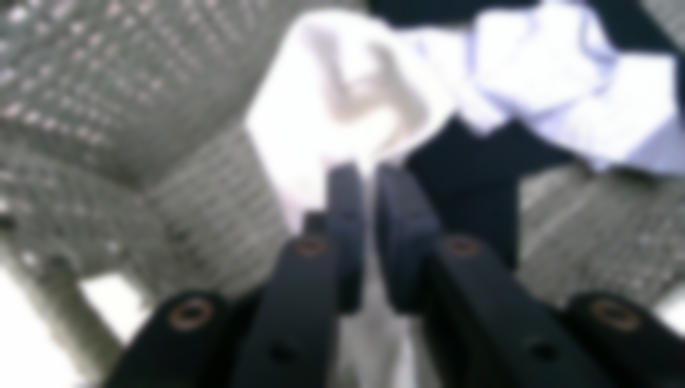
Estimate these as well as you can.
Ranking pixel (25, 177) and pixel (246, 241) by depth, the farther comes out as pixel (246, 241).
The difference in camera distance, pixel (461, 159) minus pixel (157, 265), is 0.032 meters.
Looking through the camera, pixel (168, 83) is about 0.215 meters away.
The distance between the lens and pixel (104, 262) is 0.146 meters.
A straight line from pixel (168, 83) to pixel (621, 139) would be 0.269 meters long.
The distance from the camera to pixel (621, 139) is 0.198 meters.
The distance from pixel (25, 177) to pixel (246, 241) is 0.112 meters.
